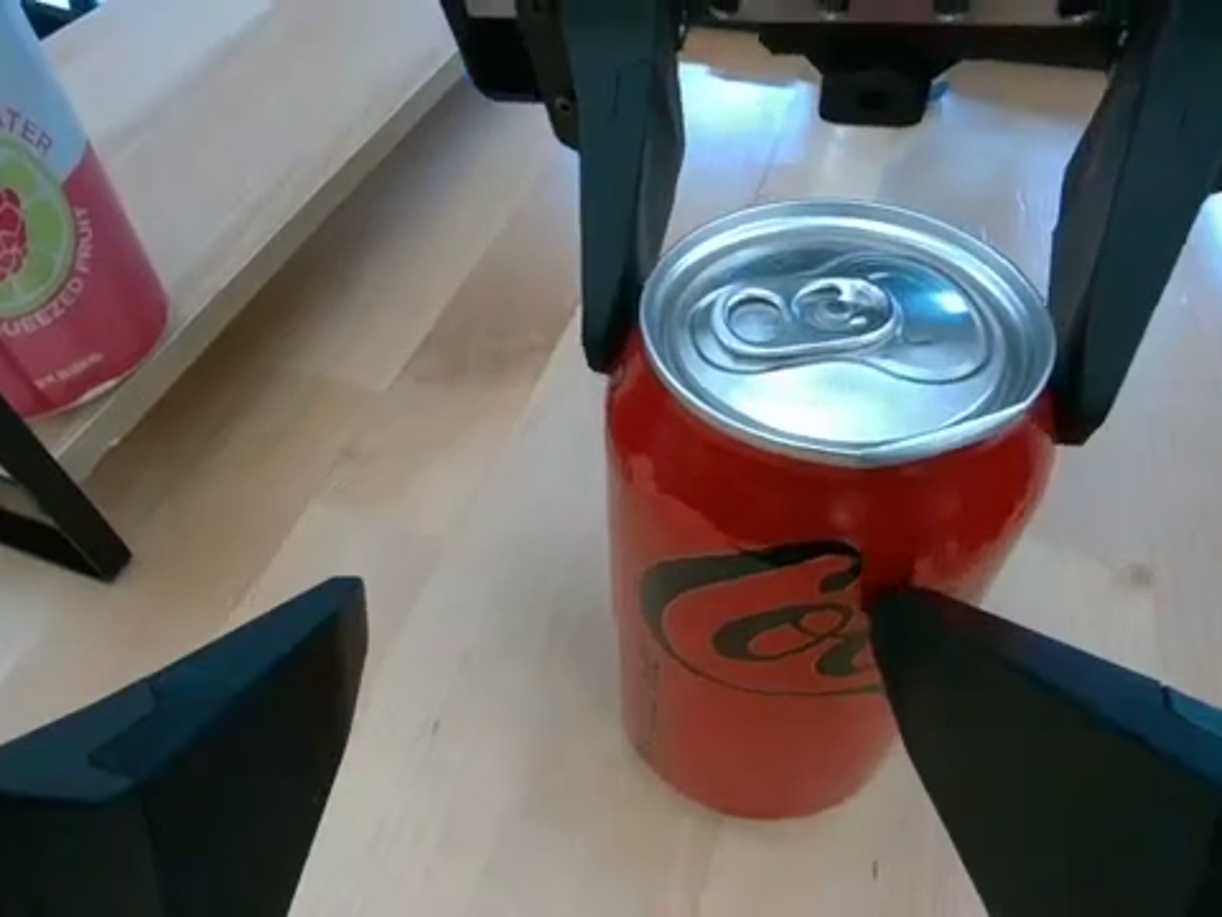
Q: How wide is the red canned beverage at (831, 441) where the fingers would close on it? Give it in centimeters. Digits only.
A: 5.9
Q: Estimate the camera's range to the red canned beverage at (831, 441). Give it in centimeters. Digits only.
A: 10.4
